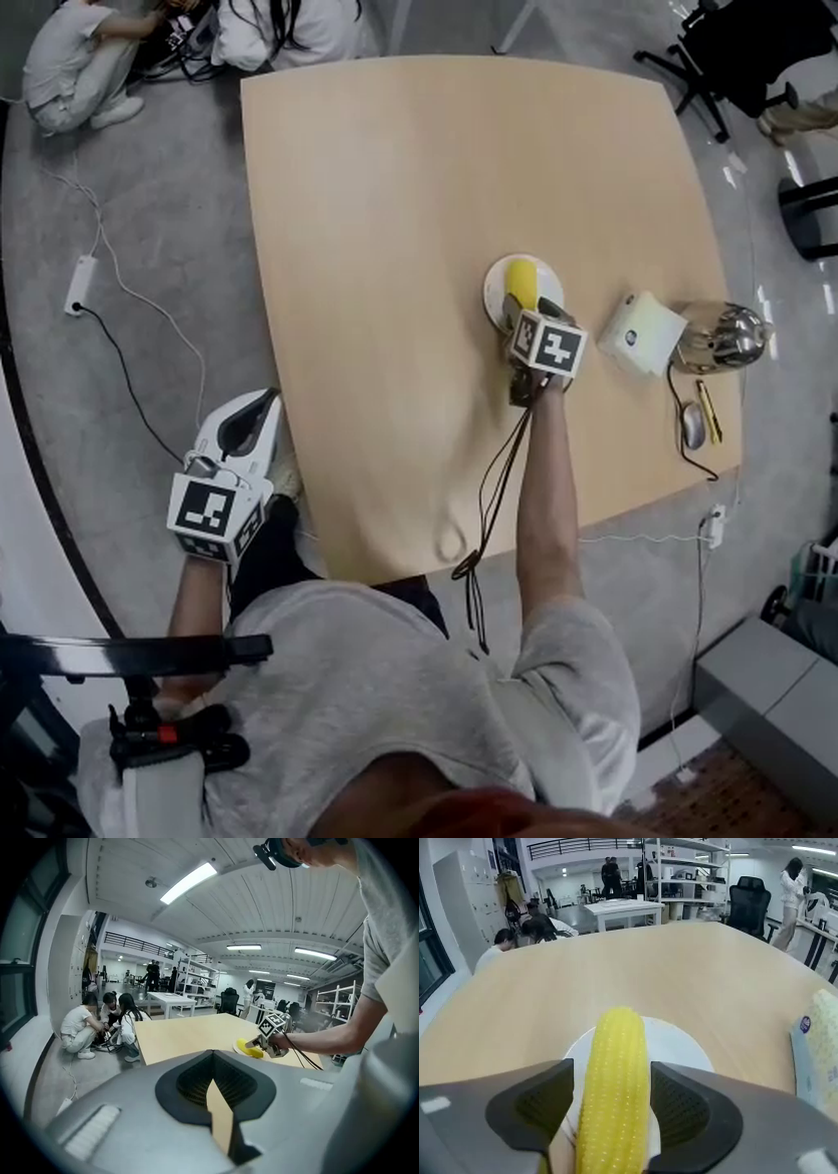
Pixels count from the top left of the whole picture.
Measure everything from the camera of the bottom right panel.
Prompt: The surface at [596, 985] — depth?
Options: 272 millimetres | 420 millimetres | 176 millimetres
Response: 272 millimetres

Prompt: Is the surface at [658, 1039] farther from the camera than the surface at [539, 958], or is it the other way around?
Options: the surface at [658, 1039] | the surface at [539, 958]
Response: the surface at [539, 958]

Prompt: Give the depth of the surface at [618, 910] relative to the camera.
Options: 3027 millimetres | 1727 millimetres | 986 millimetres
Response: 986 millimetres

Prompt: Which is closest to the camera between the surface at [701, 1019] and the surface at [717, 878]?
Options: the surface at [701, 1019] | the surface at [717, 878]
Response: the surface at [701, 1019]

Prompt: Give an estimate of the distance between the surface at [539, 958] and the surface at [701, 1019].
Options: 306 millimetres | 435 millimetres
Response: 435 millimetres

